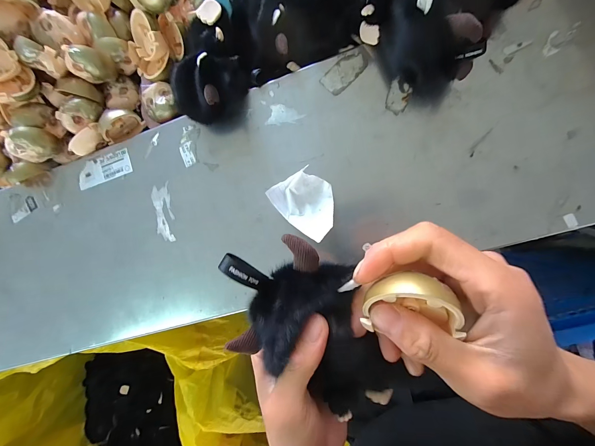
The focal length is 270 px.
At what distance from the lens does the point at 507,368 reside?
0.130m

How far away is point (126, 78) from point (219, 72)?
0.162 m

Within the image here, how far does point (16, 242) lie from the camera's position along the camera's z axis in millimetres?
367

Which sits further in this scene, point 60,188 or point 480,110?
point 60,188

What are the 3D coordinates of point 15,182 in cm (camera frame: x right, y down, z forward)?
(-37.1, -5.3, 35.5)

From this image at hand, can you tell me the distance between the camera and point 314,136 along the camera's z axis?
0.293 meters

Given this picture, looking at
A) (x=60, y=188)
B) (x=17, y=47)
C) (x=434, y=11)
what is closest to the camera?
(x=434, y=11)

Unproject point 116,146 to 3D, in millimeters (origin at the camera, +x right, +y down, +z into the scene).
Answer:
(-227, -97, 338)

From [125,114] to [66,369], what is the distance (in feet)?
2.515

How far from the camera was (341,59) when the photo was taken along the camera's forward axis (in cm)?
28.4

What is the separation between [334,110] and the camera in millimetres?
287

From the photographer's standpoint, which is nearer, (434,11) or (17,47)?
(434,11)

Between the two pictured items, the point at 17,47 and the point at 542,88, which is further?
the point at 17,47

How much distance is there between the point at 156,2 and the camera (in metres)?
0.289

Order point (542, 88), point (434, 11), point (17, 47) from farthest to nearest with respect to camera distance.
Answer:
point (17, 47) → point (542, 88) → point (434, 11)

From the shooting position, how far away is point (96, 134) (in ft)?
1.086

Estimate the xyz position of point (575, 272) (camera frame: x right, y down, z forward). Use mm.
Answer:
(640, 113, 617)

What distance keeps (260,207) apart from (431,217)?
0.181 meters

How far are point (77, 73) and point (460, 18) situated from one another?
399 millimetres

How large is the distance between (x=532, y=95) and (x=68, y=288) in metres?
0.567

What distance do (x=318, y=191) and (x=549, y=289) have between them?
0.687 meters

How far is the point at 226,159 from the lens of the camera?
1.020 feet

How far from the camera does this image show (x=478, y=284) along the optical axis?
0.130 meters
